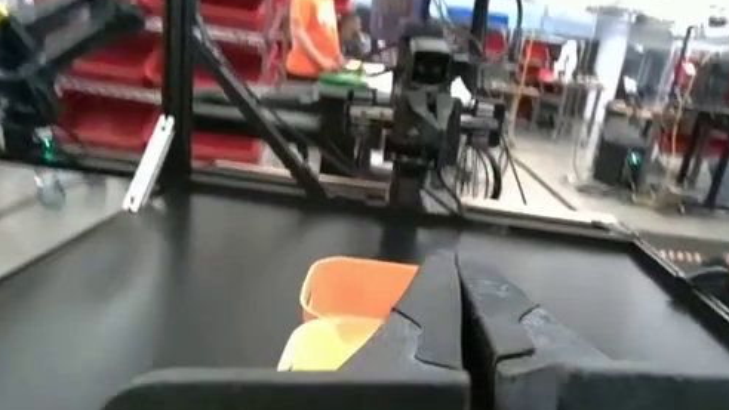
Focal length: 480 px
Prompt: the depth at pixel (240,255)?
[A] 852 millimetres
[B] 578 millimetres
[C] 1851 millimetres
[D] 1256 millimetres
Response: [B]

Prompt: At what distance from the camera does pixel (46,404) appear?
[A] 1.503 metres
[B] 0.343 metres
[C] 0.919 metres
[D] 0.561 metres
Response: [B]

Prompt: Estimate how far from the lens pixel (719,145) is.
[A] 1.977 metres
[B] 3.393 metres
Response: [B]

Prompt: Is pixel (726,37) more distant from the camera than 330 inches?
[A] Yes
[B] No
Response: [B]

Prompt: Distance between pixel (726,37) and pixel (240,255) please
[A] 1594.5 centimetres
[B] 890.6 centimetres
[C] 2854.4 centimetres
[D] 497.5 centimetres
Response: [D]

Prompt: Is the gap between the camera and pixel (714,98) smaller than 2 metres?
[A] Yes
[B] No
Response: [B]

